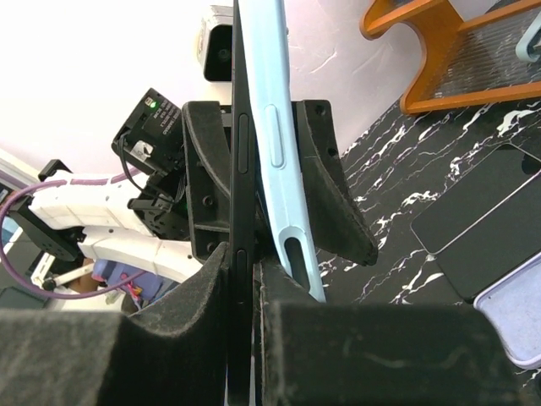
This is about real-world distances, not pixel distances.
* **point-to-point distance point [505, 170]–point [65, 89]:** 697mm
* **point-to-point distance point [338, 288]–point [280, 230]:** 431mm
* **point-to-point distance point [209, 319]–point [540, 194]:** 404mm
